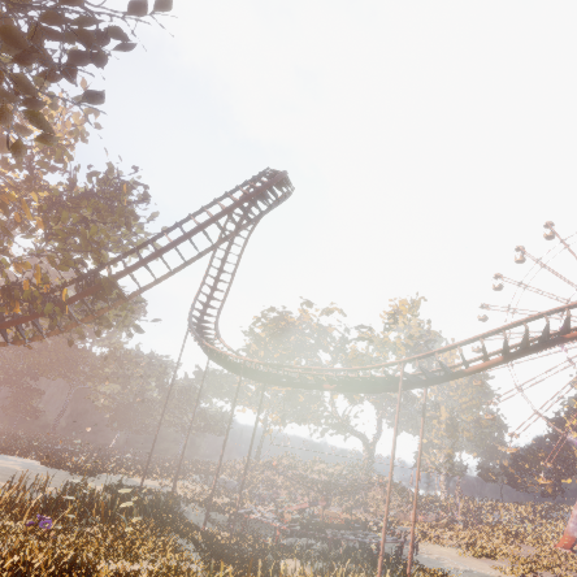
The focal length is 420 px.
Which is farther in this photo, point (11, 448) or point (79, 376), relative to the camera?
point (79, 376)

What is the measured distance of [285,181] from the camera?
28.6 m

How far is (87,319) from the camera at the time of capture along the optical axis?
2373 cm

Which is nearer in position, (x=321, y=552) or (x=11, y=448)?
(x=321, y=552)

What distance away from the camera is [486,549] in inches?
1209

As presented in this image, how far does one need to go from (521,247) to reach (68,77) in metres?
69.9

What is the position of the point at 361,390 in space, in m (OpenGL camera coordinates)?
(3.92, -5.38, -21.01)

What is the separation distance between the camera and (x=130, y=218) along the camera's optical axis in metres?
29.1

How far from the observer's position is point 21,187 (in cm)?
3012

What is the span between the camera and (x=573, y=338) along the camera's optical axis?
16281 millimetres

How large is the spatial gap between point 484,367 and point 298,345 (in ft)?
140

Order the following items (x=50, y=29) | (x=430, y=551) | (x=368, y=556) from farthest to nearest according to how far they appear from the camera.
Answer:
1. (x=430, y=551)
2. (x=368, y=556)
3. (x=50, y=29)

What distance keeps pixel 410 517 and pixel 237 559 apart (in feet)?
114

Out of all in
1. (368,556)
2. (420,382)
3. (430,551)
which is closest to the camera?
(420,382)

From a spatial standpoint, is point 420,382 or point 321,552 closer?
point 420,382

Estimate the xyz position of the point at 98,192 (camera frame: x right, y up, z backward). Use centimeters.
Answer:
(-1119, 558, -2706)

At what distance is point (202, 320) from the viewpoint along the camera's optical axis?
34.1 meters

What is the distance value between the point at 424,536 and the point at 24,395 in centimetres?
6928

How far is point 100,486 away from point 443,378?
24786 mm

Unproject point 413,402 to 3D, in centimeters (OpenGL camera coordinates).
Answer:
(1994, -1804, -6232)

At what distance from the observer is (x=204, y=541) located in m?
18.6

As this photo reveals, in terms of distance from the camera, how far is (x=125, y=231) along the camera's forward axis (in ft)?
93.8

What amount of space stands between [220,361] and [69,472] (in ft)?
54.5
